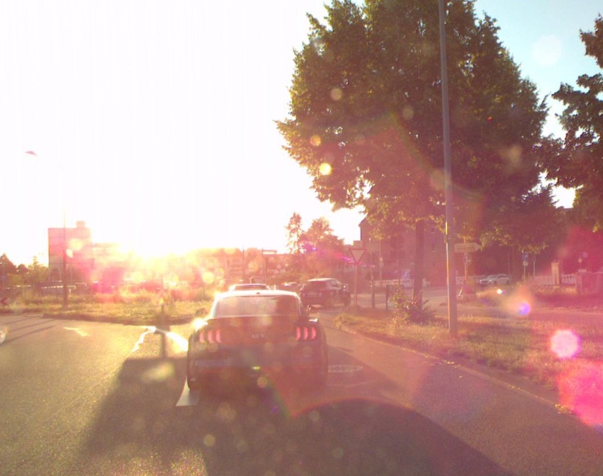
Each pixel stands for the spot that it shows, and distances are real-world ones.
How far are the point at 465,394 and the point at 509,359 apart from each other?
200cm

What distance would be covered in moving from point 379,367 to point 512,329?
553 centimetres

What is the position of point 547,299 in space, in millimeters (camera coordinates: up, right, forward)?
(-2888, 11885, 24928)

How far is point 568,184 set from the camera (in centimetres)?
860

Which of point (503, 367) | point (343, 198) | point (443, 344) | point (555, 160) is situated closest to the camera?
point (503, 367)

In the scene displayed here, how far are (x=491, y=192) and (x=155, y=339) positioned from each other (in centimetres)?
992

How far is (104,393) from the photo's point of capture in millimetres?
7854

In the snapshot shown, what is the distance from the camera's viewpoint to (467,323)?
50.8 ft

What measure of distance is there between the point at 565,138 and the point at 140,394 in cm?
790

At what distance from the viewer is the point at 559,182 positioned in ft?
28.5

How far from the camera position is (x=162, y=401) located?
7.22 meters

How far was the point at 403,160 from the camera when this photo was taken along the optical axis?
46.6 ft

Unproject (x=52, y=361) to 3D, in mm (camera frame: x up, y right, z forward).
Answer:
(-2446, -4778, 11662)

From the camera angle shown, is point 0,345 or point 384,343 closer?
point 384,343

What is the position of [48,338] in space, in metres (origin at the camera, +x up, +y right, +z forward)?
(-2.87, -6.98, 16.81)

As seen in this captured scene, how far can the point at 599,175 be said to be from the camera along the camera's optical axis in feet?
26.4

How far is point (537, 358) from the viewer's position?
27.1 feet

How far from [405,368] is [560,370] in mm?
2587

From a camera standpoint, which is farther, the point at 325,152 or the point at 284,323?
the point at 325,152

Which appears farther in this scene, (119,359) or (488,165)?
(488,165)

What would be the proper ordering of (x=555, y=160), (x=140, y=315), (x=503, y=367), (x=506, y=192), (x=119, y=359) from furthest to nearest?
(x=140, y=315)
(x=506, y=192)
(x=119, y=359)
(x=555, y=160)
(x=503, y=367)

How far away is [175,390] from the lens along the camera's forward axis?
310 inches

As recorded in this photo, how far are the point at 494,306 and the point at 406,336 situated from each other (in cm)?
1253
